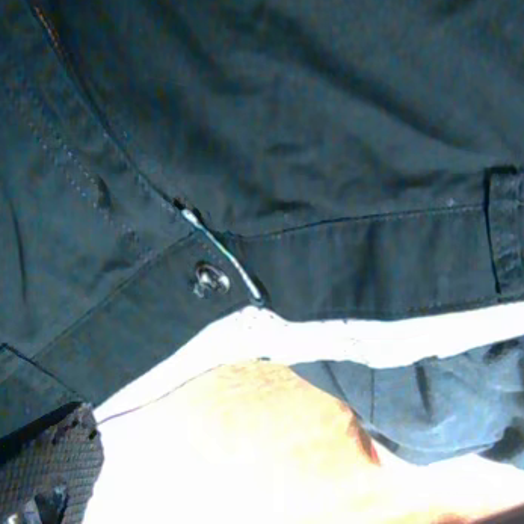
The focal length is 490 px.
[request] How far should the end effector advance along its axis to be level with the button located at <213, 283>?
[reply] Around 0.114 m
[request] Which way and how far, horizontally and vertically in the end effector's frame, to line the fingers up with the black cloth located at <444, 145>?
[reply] Right 0.046 m, up 0.028 m
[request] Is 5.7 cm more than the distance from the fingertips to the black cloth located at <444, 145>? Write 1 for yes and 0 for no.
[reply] 0
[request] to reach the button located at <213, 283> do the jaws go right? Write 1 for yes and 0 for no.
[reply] 0
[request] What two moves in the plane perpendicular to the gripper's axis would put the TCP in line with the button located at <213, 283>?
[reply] Left 0.050 m, down 0.029 m
